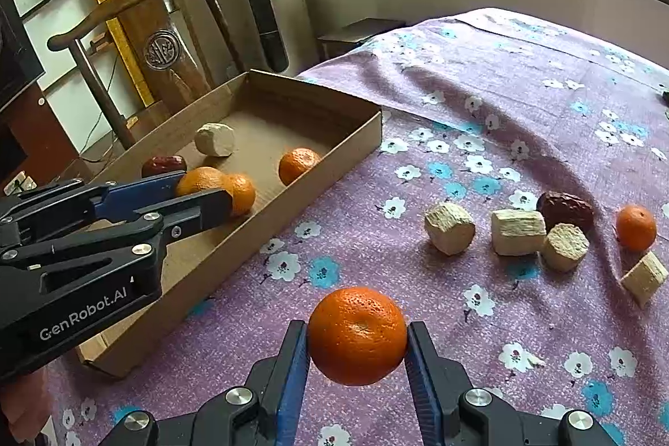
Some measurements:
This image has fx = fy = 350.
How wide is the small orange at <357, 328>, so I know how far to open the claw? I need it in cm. Maybe 3 cm.
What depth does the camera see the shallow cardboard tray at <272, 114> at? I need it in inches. Approximately 14 in.
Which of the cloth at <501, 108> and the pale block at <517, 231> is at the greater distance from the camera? The cloth is deeper.
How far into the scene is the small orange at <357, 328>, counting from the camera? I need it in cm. Estimated at 11 cm.
